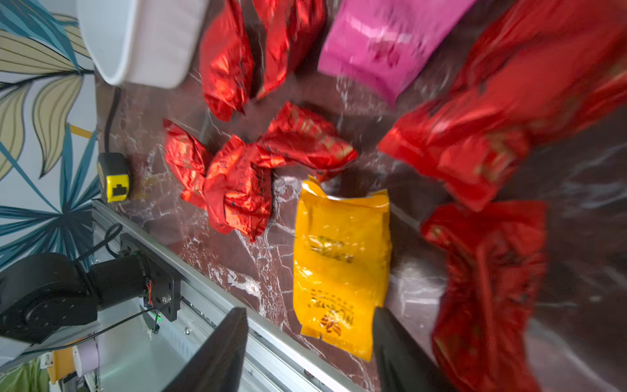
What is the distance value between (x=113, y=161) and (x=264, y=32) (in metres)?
0.336

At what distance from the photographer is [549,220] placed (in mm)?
105

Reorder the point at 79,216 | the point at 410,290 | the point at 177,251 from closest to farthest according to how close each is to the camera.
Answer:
the point at 410,290, the point at 177,251, the point at 79,216

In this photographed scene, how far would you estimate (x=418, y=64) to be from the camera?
10.7 centimetres

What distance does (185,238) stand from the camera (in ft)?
0.980

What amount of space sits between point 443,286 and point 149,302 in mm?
416

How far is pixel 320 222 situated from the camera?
126 mm

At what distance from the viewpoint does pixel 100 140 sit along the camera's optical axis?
0.461 meters

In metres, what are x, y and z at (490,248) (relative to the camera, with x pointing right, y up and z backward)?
(0.081, -0.023, -0.097)

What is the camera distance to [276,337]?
21.4cm

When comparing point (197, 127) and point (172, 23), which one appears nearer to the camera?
point (172, 23)

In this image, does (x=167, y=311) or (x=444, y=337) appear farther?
(x=167, y=311)

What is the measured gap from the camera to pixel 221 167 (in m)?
0.201

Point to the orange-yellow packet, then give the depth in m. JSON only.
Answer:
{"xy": [340, 265], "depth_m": 0.121}

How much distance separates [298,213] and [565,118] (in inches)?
4.69

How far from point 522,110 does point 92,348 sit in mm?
932

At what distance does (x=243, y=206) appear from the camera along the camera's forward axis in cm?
19.1

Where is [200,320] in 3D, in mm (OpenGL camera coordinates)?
(-141, -157, -290)
